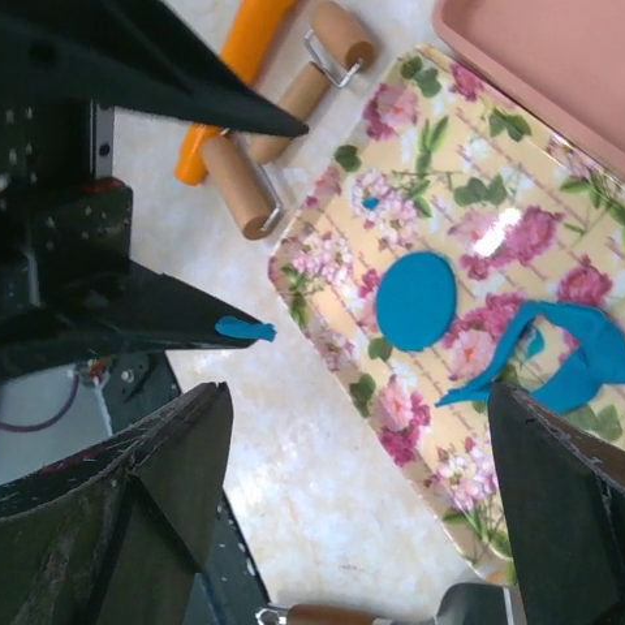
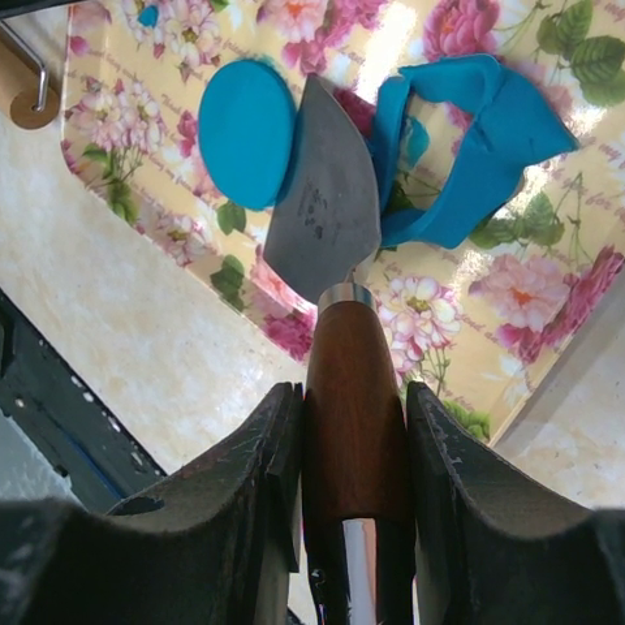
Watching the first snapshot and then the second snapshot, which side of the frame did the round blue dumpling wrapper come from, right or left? right
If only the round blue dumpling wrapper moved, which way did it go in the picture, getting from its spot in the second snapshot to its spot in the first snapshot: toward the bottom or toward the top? toward the bottom
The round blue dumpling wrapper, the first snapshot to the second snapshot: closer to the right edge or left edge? left edge
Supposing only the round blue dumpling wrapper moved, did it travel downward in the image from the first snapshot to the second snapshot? no
